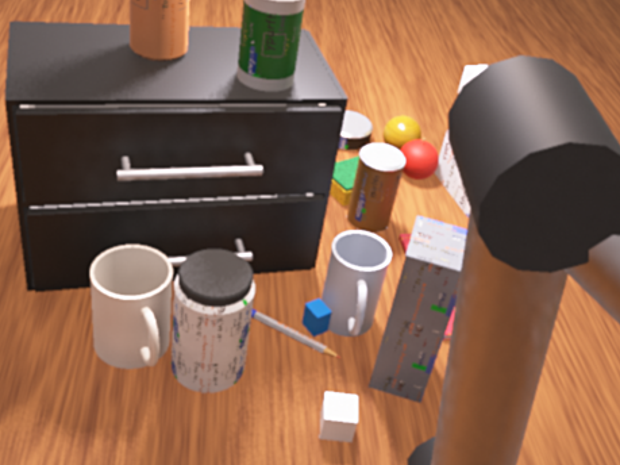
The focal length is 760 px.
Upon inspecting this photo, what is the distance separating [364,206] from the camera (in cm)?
110.4

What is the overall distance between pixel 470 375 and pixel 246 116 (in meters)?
0.474

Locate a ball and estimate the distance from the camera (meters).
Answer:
(401, 131), 1.273 meters

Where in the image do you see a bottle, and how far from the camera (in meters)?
(272, 20), 0.822 meters

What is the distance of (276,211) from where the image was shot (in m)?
0.958

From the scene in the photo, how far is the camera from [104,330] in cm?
85.0

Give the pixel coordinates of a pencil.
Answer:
[292,333]

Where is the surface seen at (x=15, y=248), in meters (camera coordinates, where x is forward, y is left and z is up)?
(1.008, 0.383, -0.020)

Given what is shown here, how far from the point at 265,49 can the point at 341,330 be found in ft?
1.176

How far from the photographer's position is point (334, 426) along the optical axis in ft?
2.711

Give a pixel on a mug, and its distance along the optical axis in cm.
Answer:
[354, 281], 90.7 cm

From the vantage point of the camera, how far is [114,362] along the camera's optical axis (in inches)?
34.52

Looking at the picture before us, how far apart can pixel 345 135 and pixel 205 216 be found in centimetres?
42.0

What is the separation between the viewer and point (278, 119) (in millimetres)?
870

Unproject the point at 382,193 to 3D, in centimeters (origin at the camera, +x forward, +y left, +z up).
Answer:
(108.6, -10.5, 5.5)

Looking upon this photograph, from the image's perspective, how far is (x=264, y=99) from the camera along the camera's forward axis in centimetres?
86.1

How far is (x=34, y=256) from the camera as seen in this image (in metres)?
0.905
